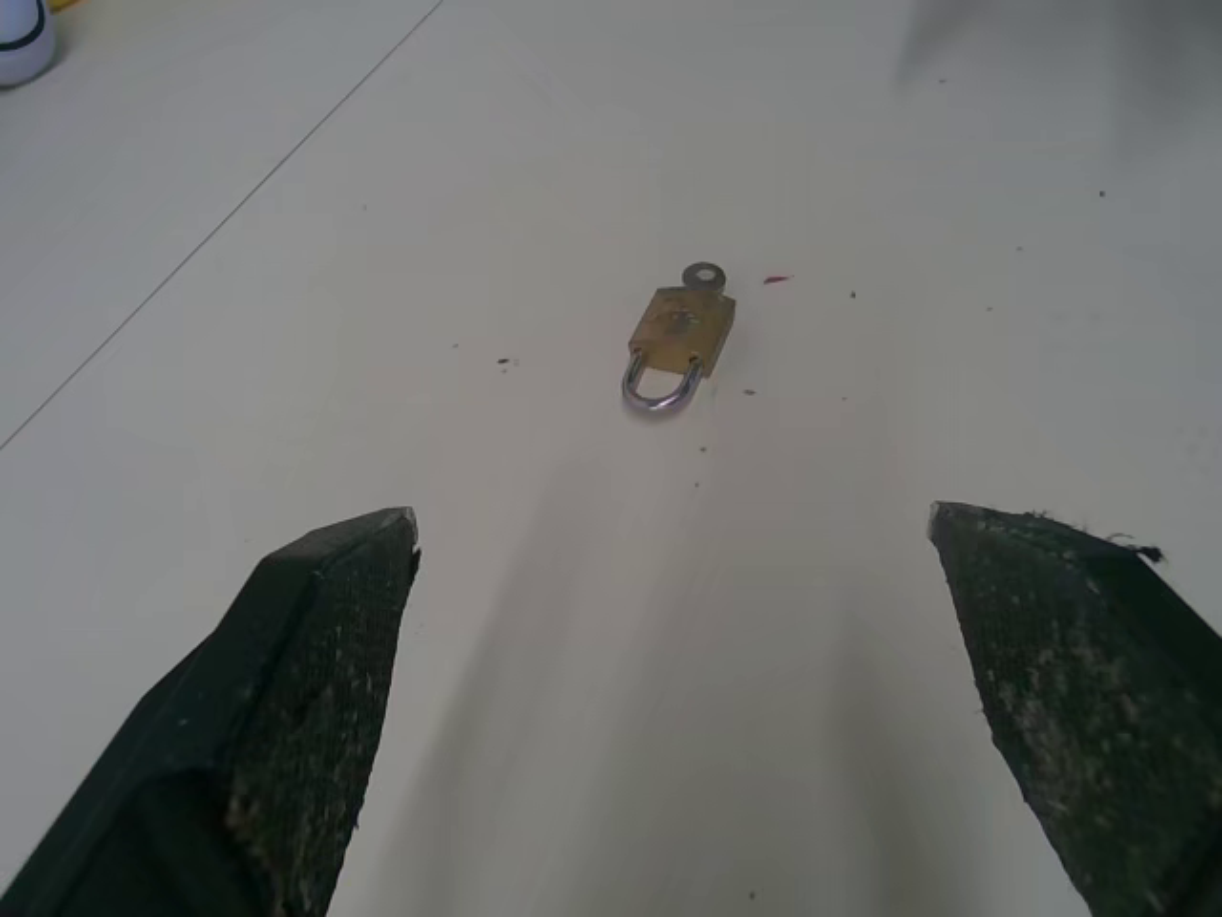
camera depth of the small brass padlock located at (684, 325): 20 cm
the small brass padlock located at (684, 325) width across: 2 cm
